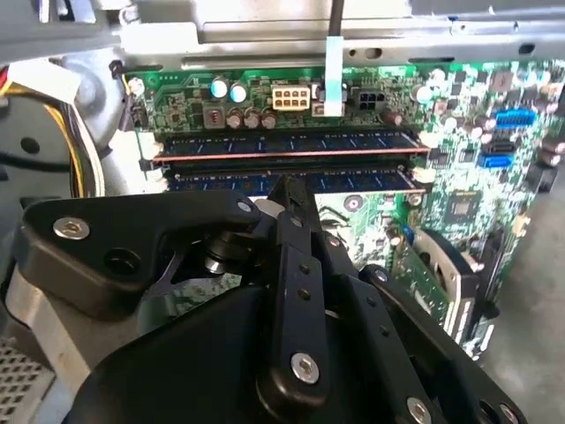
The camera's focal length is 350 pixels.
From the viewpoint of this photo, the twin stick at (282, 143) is 17.7 centimetres away.
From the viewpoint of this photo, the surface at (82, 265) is 6.2 centimetres away.
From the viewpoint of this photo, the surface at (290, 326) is 7.0 centimetres away.
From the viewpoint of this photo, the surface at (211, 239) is 10.4 centimetres away.
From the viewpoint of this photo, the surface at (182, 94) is 18.2 centimetres away.
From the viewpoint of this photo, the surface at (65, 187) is 21.3 centimetres away.
